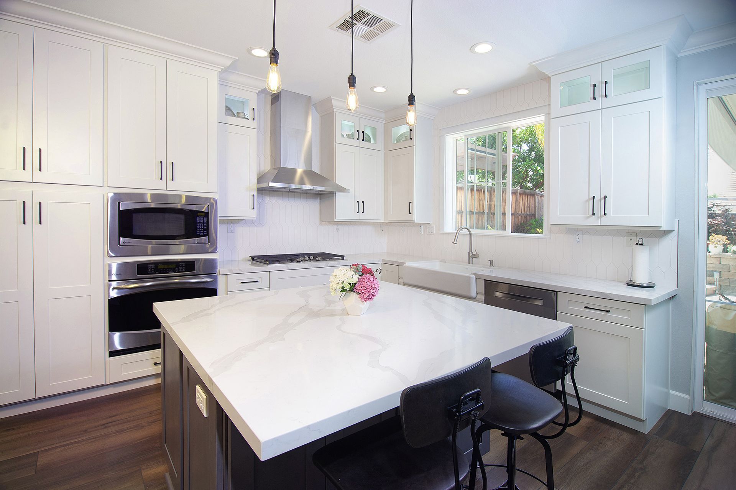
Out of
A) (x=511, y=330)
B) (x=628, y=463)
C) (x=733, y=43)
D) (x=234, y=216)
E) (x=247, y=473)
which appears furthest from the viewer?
(x=234, y=216)

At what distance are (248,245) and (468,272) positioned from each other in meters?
2.27

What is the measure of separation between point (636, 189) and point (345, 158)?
9.14ft

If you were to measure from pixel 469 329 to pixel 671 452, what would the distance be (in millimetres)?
1679

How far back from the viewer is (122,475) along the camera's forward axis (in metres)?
1.92

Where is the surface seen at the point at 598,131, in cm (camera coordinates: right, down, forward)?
(170, -84, 274)

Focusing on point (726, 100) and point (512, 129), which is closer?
point (726, 100)

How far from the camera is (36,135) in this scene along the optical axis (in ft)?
8.01

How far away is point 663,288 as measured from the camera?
2.61 meters

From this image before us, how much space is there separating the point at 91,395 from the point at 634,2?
4.46m

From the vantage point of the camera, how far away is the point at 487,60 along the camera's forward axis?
3.02 meters

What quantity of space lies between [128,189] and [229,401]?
2.46 meters

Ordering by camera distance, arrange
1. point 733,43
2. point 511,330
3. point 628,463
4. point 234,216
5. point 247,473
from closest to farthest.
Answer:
1. point 247,473
2. point 511,330
3. point 628,463
4. point 733,43
5. point 234,216

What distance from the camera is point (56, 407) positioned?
8.59 ft

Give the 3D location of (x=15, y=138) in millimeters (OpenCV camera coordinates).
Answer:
(-2262, -683, 2381)

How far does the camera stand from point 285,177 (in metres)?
3.66

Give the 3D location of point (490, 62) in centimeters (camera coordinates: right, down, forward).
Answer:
(100, -150, 304)

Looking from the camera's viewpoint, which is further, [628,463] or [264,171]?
[264,171]

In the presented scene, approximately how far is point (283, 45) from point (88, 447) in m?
2.97

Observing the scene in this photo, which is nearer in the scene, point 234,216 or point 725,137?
point 725,137

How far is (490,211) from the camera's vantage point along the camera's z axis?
13.1 feet

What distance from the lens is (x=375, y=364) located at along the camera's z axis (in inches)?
47.5

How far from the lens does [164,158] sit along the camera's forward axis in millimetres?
2896
